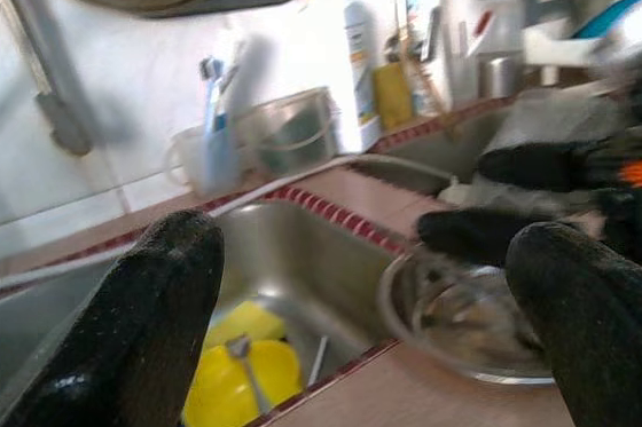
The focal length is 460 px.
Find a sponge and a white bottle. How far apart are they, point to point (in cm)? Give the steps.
Sponge: at (251, 319), depth ≈ 54.5 cm
White bottle: at (337, 53), depth ≈ 57.9 cm
Offset in the image plane ≈ 34.3 cm
Depth offset = 57.9 - 54.5 = 3.4 cm
Straight-line distance = √(offset in the image plane² + depth offset²) = √(34.3² + 3.4²) = 34.5 cm
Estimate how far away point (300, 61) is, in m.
0.653
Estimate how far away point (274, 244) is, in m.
0.563
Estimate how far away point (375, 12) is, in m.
0.702
